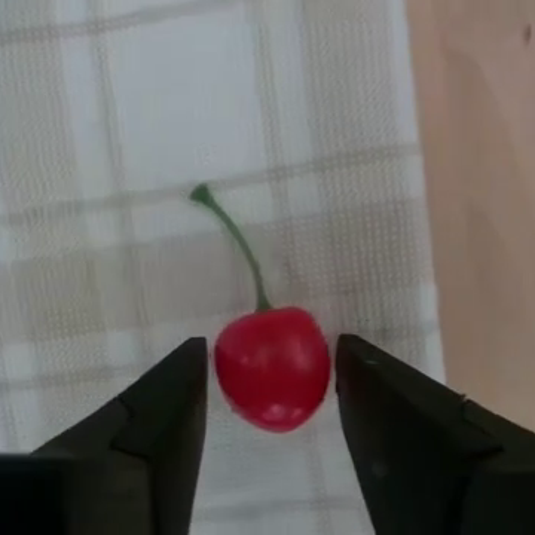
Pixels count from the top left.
Q: Say the depth of the red cherry at pixel x=272, y=355. No need to be exact. Write numbers in words.
A: nine centimetres
